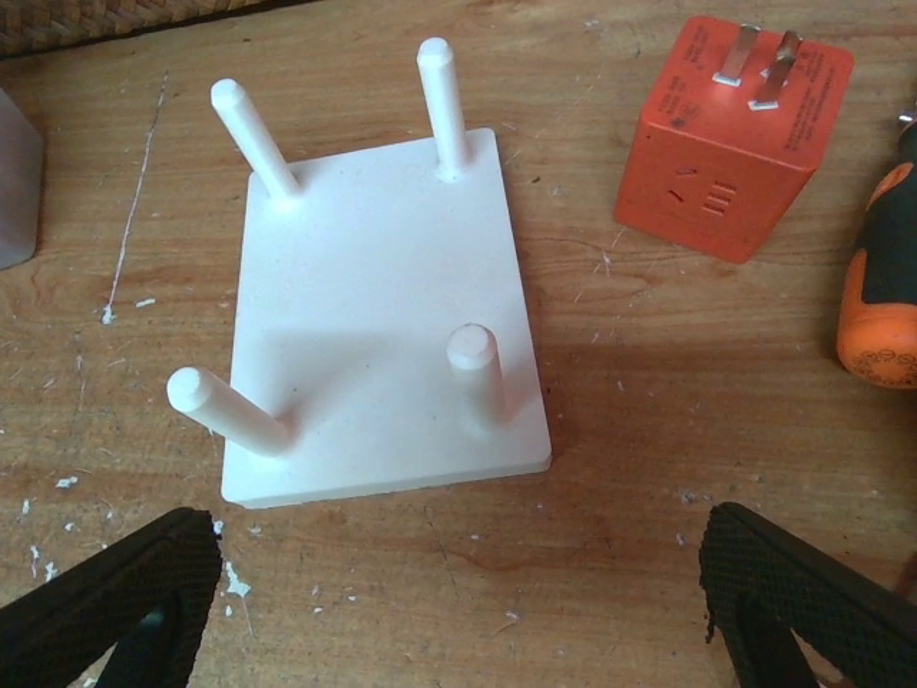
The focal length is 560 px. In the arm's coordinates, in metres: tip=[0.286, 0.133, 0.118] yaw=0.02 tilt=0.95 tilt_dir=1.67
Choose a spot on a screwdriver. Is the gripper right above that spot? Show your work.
Screwdriver: pixel (877, 328)
Spot straight below the gripper: (499, 582)
Gap right in the image ≈ 0.126 m
Gap up in the image ≈ 0.070 m
Image right, in the arm's axes = (cos(yaw), sin(yaw)) = (cos(0.02), sin(0.02)) = (1.000, 0.020)
Image up, in the arm's axes = (-sin(yaw), cos(yaw)) = (-0.020, 1.000)
Move = gap right × image right + gap up × image up = 0.126 × (1.000, 0.020) + 0.070 × (-0.020, 1.000) = (0.125, 0.073) m
Target = tip + move = (0.286, 0.133) + (0.125, 0.073) = (0.411, 0.206) m
Distance to move = √(0.125² + 0.073²) = 0.145 m
Lined up (within 0.02 m)? 0.145 ≥ 0.02, so no
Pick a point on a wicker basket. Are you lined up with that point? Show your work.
Wicker basket: pixel (33, 25)
Spot straight below the gripper: (499, 582)
Gap right in the image ≈ -0.274 m
Gap up in the image ≈ 0.315 m
Image right, in the arm's axes = (cos(yaw), sin(yaw)) = (cos(0.02), sin(0.02)) = (1.000, 0.020)
Image up, in the arm's axes = (-sin(yaw), cos(yaw)) = (-0.020, 1.000)
Move = gap right × image right + gap up × image up = -0.274 × (1.000, 0.020) + 0.315 × (-0.020, 1.000) = (-0.280, 0.310) m
Target = tip + move = (0.286, 0.133) + (-0.280, 0.310) = (0.006, 0.443) m
Distance to move = √((-0.280)² + 0.310²) = 0.418 m
Lined up (within 0.02 m)? 0.418 ≥ 0.02, so no
